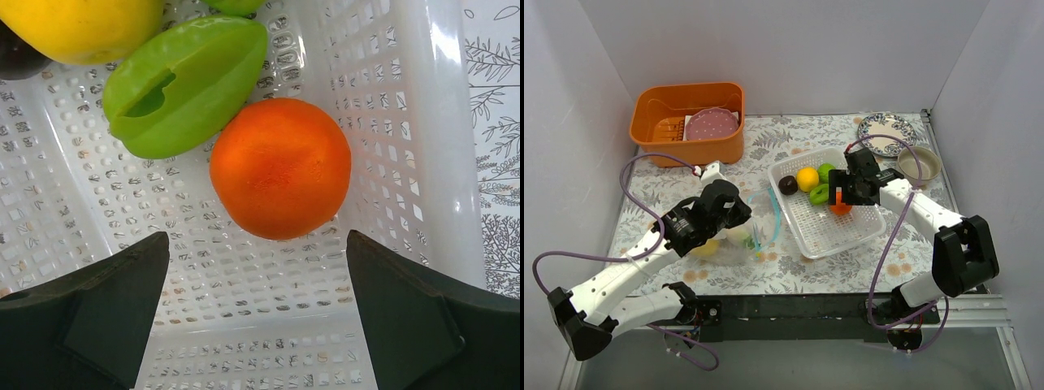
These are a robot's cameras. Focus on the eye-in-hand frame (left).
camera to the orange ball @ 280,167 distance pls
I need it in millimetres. 145 mm
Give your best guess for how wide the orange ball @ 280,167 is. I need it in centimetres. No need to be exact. 7 cm
